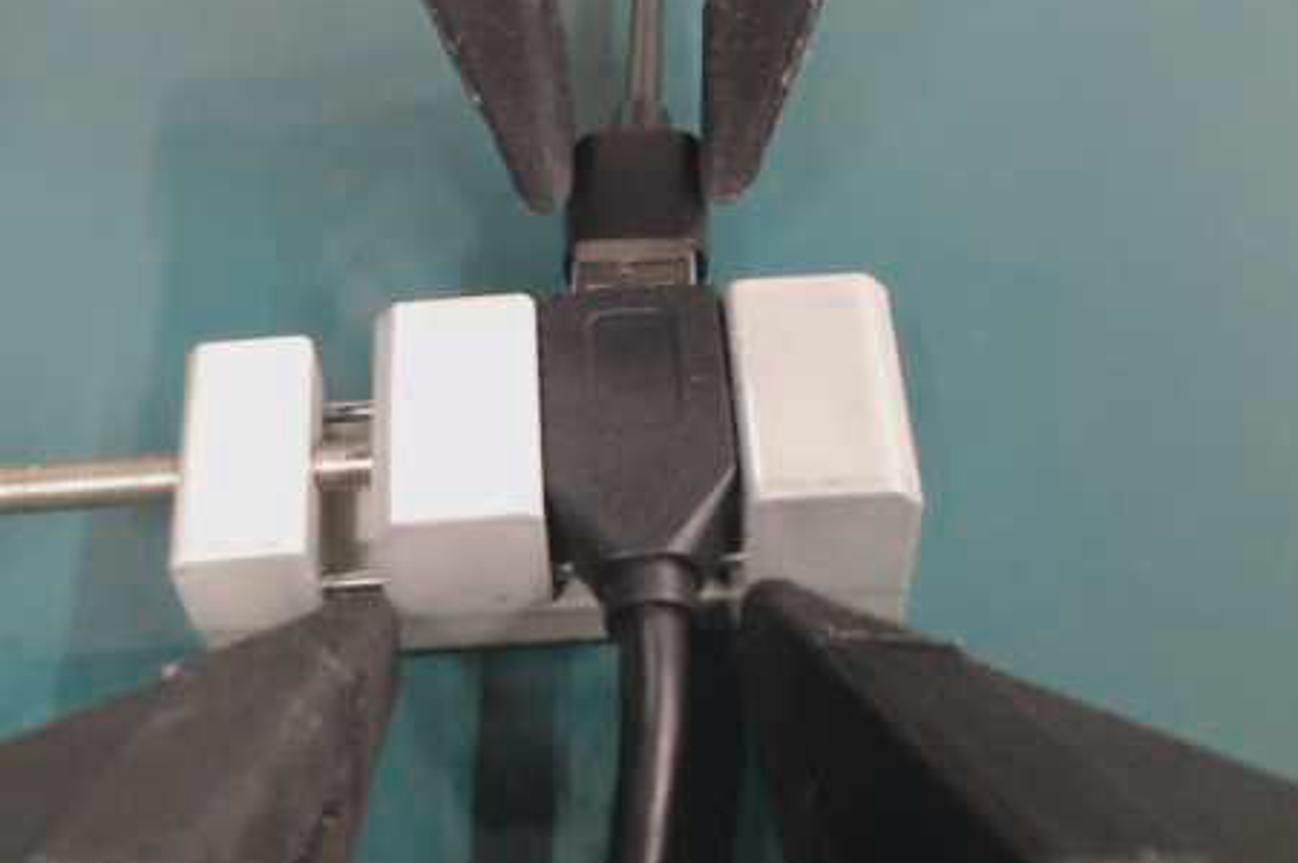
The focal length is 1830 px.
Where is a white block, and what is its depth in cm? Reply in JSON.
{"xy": [824, 409], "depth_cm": 15.7}
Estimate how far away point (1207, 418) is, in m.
0.166
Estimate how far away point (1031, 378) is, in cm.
17.0
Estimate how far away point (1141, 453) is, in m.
0.164
